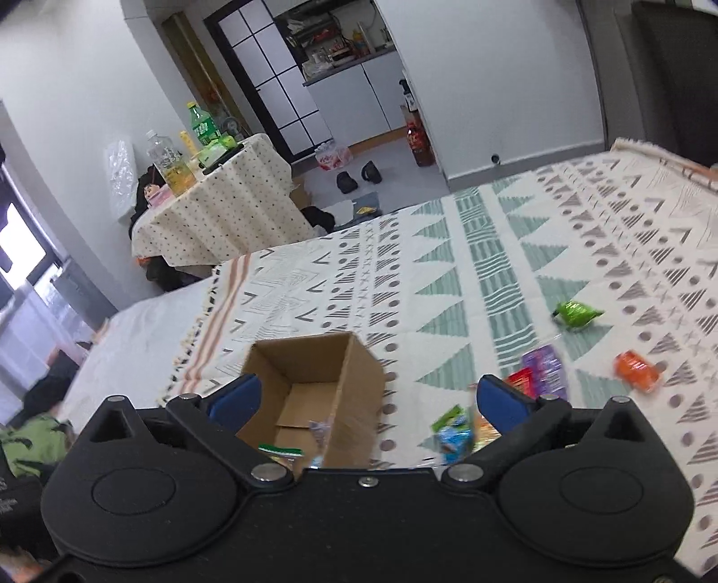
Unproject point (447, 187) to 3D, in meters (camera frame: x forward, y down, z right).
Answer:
(1.703, -0.575, 0.424)

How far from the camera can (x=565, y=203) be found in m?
0.515

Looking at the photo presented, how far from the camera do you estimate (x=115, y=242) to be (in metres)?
1.401

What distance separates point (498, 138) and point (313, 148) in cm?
232.4

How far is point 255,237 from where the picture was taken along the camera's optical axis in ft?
3.265

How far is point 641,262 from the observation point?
0.360 m

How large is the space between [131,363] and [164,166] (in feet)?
1.928

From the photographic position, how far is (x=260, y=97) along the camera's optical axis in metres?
2.863

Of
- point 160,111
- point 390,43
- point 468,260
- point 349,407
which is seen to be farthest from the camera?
point 390,43

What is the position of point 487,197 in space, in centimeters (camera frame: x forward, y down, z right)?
(63.3, -19.7, 24.3)

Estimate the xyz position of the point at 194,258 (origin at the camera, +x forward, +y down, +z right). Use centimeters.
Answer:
(96.1, -11.5, -55.1)

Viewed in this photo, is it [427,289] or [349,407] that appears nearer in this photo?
[349,407]

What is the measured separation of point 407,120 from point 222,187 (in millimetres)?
1804

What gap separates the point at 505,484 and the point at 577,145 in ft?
6.213

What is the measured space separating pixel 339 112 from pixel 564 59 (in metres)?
1.903

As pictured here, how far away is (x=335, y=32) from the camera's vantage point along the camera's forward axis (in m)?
2.335

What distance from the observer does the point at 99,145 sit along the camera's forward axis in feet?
4.254

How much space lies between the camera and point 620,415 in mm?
67

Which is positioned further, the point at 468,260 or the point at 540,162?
the point at 540,162

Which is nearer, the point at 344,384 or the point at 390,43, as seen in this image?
the point at 344,384

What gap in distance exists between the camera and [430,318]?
0.471m

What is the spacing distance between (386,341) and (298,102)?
3221 millimetres

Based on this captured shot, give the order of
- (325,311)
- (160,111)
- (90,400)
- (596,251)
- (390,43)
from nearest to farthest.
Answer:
(596,251) → (325,311) → (90,400) → (160,111) → (390,43)
